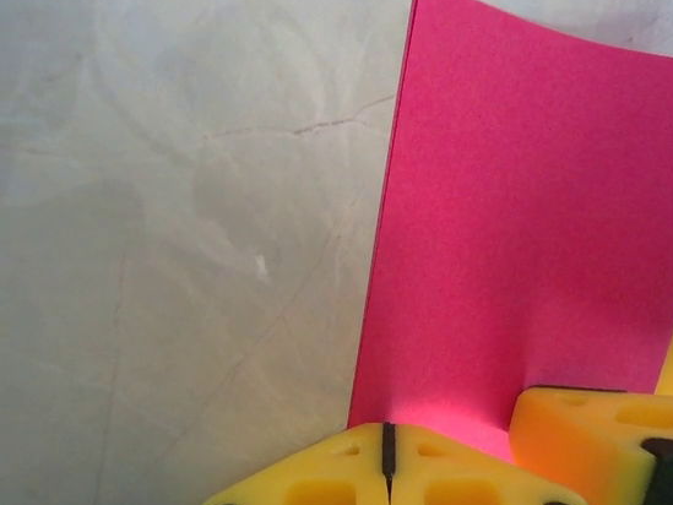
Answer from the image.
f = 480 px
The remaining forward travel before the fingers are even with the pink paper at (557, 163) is 1.0 inches.
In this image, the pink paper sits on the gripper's right.
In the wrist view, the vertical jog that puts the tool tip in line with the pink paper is 2.0 inches up.
